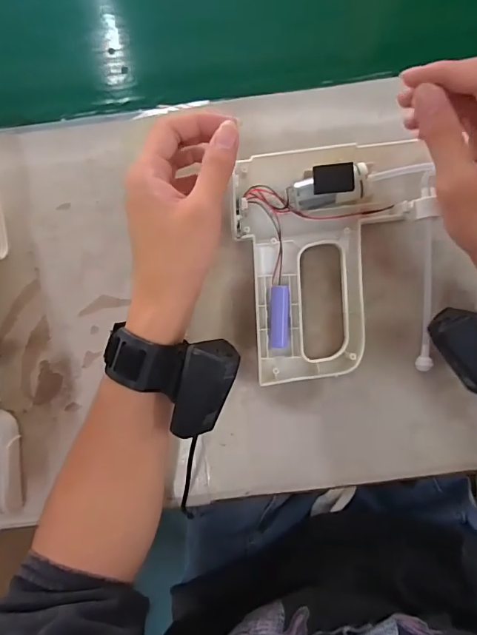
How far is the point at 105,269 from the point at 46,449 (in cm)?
16.2

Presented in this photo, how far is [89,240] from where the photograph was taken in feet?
1.293

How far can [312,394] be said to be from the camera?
0.376m

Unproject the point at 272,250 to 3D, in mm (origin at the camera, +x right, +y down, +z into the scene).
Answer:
(28, -55, 366)

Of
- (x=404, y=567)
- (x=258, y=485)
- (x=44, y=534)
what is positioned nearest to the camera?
(x=44, y=534)

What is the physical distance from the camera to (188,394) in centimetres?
29.6

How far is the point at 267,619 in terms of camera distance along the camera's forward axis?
352mm

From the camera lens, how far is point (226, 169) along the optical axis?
28.9 cm

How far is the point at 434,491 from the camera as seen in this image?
0.468 meters

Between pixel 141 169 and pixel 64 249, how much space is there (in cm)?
14.5

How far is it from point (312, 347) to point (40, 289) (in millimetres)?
241

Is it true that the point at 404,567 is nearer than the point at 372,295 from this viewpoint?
No

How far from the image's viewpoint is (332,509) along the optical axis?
0.446m

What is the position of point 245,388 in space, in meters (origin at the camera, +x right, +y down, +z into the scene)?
(0.006, 0.061, 0.381)

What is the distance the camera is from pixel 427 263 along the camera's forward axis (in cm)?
35.7

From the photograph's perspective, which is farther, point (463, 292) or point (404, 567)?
point (404, 567)

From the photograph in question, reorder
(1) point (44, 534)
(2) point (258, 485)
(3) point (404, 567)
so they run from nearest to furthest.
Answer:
1. (1) point (44, 534)
2. (2) point (258, 485)
3. (3) point (404, 567)

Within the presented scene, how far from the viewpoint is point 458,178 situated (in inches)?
10.71

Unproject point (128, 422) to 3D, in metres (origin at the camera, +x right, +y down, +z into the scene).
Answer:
(-0.076, 0.072, 0.305)

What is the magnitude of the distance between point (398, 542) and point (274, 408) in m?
0.197

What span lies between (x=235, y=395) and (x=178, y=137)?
0.209 metres

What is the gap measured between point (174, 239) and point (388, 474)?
0.858ft

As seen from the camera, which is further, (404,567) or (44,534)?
(404,567)
